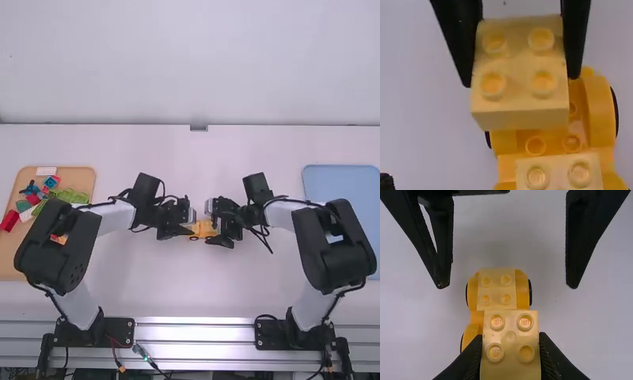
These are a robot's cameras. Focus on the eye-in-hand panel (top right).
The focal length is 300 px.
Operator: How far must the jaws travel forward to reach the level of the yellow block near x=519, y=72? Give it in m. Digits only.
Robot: 0.021
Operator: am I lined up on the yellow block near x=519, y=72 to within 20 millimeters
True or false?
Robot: False
